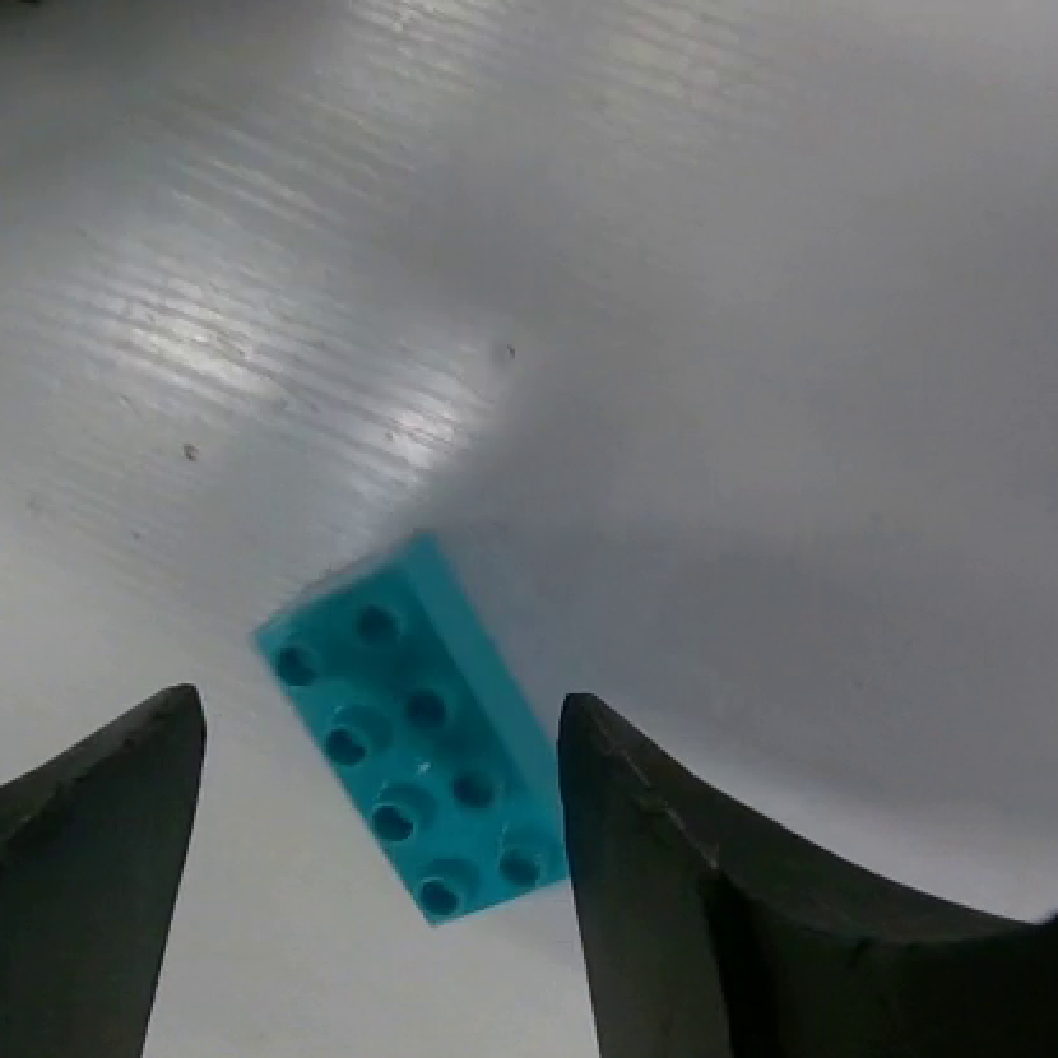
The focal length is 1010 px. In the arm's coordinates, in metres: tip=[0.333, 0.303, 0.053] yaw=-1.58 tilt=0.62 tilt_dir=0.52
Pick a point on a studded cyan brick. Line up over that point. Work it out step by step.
Studded cyan brick: pixel (419, 727)
Spot straight below the gripper: (425, 659)
Offset right in the picture ~ -0.001 m
Offset up in the picture ~ -0.012 m
Picture right, in the arm's axes = (cos(yaw), sin(yaw)) = (cos(-1.58), sin(-1.58)) = (-0.009, -1.000)
Picture up, in the arm's axes = (-sin(yaw), cos(yaw)) = (1.000, -0.009)
Move = offset right * picture right + offset up * picture up = -0.001 * (-0.009, -1.000) + (-0.012) * (1.000, -0.009) = (-0.012, 0.001) m
Target = tip + move = (0.333, 0.303) + (-0.012, 0.001) = (0.321, 0.304) m
Distance to move = sqrt((-0.012)**2 + 0.001**2) = 0.012 m
Lined up before the move (within 0.02 m)? 0.012 < 0.02, so yes
